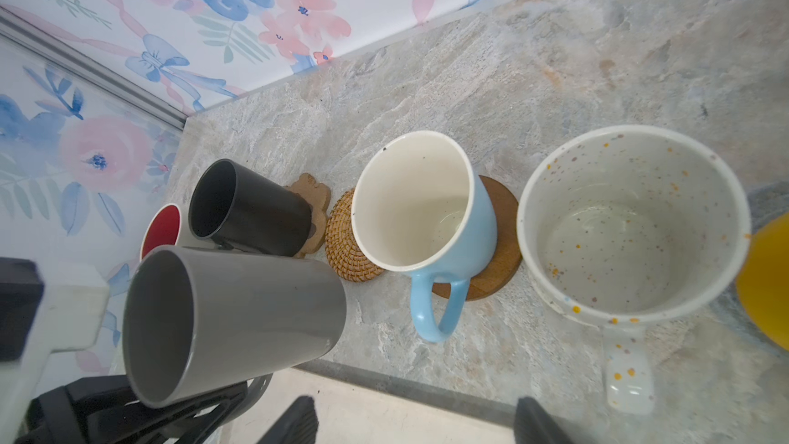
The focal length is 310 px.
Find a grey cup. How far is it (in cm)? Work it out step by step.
Pixel: (227, 316)
Edge pixels: (209, 250), (250, 379)
Size in pixels = sqrt((250 - 209)**2 + (379 - 250)**2) = 135 px
Actual size ~ 7.5 cm
Depth = focal length * actual size / size in pixels = 310 * 7.5 / 135 = 17.2 cm
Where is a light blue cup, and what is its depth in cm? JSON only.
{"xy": [426, 211], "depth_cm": 25.8}
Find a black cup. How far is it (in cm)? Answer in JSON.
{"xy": [246, 211], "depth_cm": 30.2}
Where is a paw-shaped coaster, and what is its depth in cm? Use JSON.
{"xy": [312, 192], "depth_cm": 38.8}
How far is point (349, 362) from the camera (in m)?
0.308
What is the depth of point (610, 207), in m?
0.222
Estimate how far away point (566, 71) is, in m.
0.279
